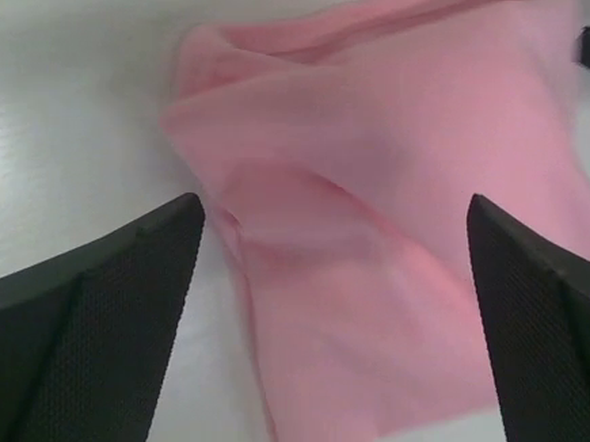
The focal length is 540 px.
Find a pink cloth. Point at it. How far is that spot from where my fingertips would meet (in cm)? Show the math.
Where the fingertips would meet: at (330, 203), depth ≈ 14.9 cm
Pink cloth: at (342, 132), depth ≈ 20.0 cm
Ahead = object depth - fingertip depth = 20.0 - 14.9 = 5.1 cm
Right of the fingertips ≈ 0.2 cm
Down from the fingertips ≈ -2.1 cm
Total distance = √(ahead² + right² + down²) = √(5.1² + 0.2² + (-2.1)²) = 5.5 cm
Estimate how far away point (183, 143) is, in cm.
20.2
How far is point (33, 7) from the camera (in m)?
0.184
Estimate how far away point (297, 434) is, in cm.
26.2
